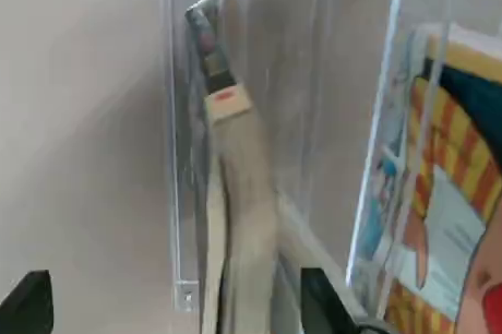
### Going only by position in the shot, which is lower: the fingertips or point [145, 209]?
The fingertips.

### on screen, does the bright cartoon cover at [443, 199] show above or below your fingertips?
Above.

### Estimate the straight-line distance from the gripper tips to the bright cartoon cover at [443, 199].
About 9.2 centimeters.

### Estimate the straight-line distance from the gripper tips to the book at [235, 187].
About 5.7 centimeters.

